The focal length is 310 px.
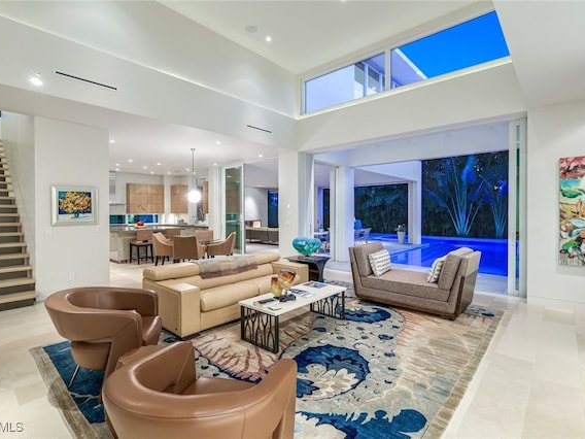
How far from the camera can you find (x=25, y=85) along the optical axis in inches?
141

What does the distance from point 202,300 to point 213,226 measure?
6.49 m

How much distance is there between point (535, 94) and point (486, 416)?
13.5 ft

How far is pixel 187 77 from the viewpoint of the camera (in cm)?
531

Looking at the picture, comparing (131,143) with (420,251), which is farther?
(420,251)

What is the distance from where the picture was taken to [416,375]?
106 inches

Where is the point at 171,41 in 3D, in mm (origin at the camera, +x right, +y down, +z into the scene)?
(-2015, -2950, 5072)

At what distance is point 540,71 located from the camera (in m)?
3.54

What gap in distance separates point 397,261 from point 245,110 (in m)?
5.78

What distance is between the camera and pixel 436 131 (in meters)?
5.83

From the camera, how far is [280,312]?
3062 millimetres

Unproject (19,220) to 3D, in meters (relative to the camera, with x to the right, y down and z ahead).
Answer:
(-4.99, 0.01, 5.46)

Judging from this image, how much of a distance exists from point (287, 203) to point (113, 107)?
4.28m

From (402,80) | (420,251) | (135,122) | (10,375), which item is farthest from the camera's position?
(420,251)

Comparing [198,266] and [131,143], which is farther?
[131,143]

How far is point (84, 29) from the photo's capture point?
406cm

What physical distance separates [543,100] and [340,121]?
342 centimetres

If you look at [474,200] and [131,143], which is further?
[474,200]

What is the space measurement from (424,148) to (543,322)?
5.36m

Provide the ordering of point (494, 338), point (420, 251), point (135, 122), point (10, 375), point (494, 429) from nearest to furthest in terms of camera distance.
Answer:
1. point (494, 429)
2. point (10, 375)
3. point (494, 338)
4. point (135, 122)
5. point (420, 251)

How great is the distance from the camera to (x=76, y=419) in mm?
2038

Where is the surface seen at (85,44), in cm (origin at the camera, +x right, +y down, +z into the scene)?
(-279, -235, 407)

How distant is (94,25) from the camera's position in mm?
4146
